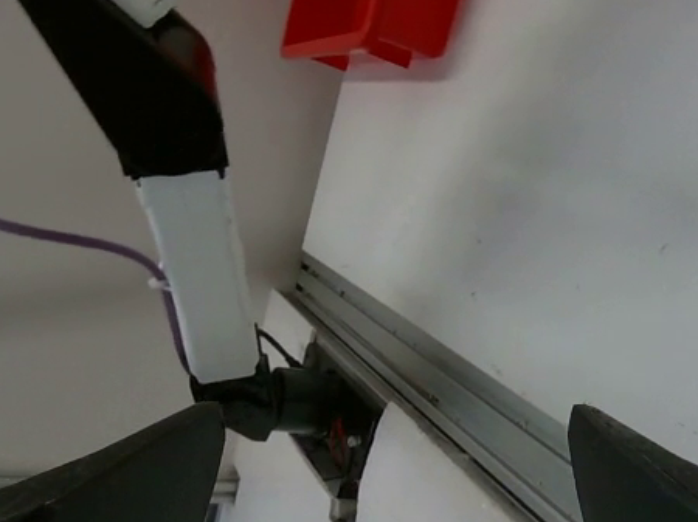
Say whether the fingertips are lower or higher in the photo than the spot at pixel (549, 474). higher
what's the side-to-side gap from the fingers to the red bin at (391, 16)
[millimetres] 18 to the left
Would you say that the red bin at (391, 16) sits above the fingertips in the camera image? yes
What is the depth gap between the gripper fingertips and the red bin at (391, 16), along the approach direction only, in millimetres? 426
